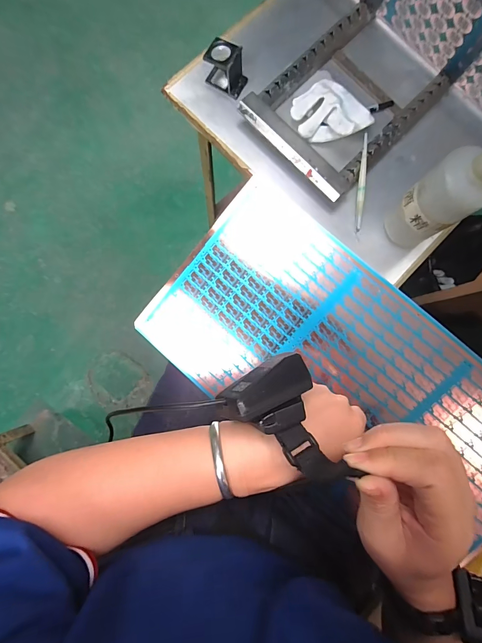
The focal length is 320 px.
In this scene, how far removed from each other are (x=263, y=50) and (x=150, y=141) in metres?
0.599

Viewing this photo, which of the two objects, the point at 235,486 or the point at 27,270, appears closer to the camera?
the point at 235,486

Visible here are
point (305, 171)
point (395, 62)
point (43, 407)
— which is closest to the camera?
point (305, 171)

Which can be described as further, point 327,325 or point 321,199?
point 321,199

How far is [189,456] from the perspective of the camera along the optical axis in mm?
240

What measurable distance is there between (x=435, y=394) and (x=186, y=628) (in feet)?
1.068

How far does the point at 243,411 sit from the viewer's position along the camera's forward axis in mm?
201

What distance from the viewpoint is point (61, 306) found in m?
0.941

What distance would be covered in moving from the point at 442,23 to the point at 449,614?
0.626 m

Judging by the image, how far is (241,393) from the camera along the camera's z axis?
20.8cm

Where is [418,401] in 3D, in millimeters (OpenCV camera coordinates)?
(205, 92, 369)

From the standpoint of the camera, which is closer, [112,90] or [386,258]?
[386,258]

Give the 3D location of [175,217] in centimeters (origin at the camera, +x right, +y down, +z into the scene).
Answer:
(-19.6, -31.0, 95.8)

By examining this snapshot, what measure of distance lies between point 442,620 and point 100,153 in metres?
1.223

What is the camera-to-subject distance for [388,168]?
1.608 ft

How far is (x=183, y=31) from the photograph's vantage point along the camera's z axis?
3.296 ft

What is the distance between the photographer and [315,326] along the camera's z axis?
383 mm

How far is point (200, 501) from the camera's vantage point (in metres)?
0.233

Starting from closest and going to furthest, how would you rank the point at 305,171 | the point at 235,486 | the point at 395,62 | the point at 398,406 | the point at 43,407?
the point at 235,486, the point at 398,406, the point at 305,171, the point at 395,62, the point at 43,407

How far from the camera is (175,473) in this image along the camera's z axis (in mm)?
235

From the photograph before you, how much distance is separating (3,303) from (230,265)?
2.810ft

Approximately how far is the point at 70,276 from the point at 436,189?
93.1 cm

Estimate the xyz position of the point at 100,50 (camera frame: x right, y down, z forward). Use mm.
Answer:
(-428, -828, 977)
